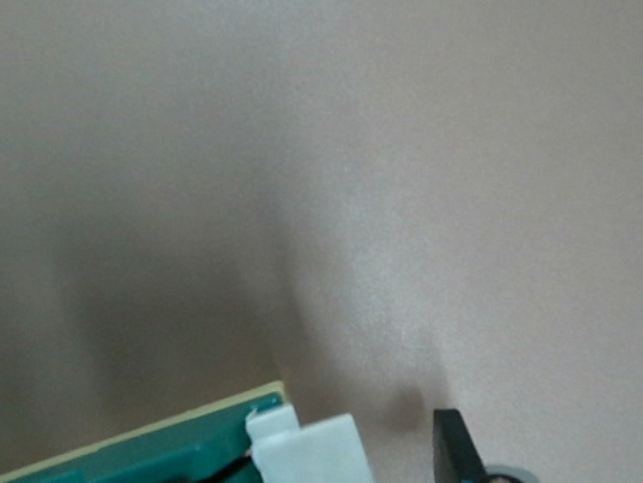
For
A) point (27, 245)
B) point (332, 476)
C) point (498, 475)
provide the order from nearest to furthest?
point (498, 475), point (332, 476), point (27, 245)

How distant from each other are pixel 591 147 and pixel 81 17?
0.587 feet

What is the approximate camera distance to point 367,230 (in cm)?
18.2

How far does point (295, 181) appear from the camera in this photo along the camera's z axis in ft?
0.596

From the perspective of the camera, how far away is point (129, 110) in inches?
7.11

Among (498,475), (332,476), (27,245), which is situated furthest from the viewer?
(27,245)

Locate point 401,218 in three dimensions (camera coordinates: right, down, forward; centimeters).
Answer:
(2.7, -0.8, 18.3)

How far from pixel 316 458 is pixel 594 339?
0.107 metres

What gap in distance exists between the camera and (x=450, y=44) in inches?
7.45

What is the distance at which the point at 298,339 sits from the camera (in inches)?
6.97

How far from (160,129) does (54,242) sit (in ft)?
0.159

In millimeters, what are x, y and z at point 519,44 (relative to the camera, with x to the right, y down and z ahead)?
(71, -70, 191)

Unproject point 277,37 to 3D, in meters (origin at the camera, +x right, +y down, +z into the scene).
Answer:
(-0.015, -0.069, 0.186)

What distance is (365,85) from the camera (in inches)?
7.32

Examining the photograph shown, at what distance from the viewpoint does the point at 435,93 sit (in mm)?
187

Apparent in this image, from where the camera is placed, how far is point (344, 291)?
0.179 m

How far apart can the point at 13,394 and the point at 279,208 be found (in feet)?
0.325

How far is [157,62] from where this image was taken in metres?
0.183

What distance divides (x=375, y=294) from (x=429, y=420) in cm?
4.5

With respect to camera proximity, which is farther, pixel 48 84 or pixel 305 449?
pixel 48 84

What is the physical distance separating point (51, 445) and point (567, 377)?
0.549 ft

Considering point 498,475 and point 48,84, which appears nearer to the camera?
point 498,475
